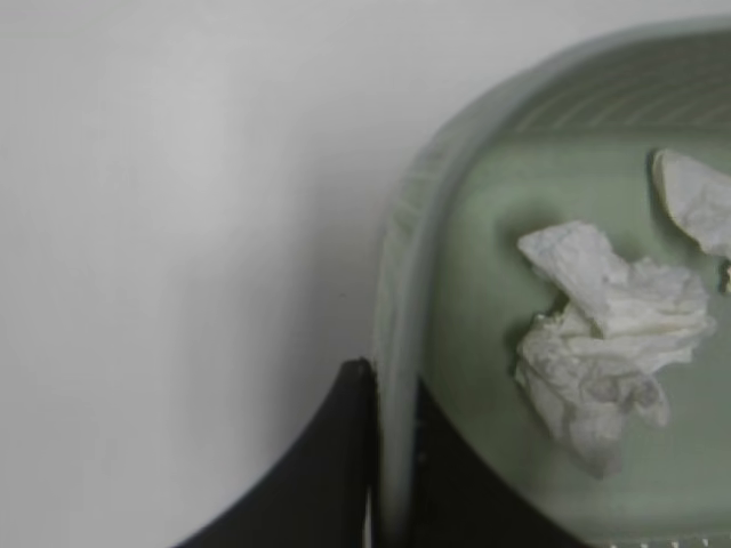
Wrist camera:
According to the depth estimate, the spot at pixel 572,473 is 19cm from the camera.
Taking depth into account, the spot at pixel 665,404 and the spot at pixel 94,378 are 19cm apart.
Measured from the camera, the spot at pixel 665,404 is 19cm away.
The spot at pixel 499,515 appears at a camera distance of 7cm.
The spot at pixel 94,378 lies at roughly 19cm from the camera.
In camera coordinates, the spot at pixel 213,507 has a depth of 21cm.
